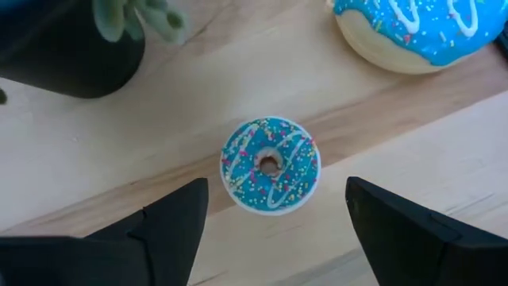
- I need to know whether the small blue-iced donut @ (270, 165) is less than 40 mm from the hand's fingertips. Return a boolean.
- True
